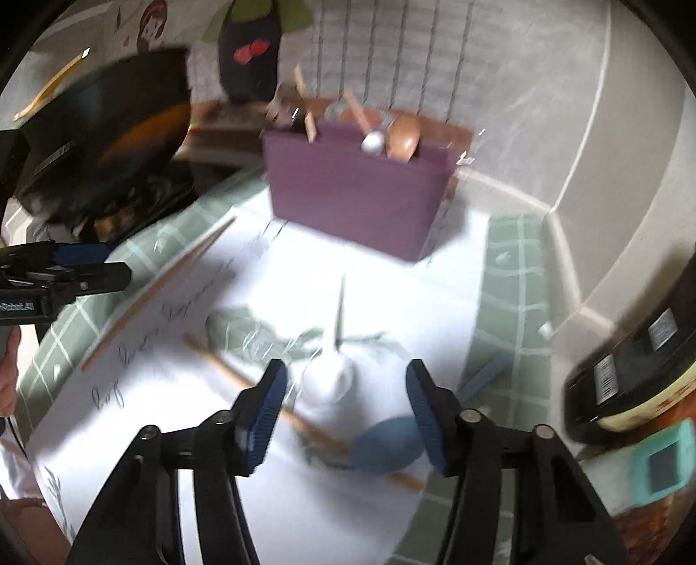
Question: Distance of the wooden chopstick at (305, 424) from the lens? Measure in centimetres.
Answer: 16

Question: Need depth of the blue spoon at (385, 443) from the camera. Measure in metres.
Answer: 0.15

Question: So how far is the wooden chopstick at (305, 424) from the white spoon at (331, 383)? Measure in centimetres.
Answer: 3

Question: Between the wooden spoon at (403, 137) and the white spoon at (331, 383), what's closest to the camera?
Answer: white spoon

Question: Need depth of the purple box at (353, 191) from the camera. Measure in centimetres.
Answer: 23

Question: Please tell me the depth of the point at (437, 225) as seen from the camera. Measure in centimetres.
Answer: 31

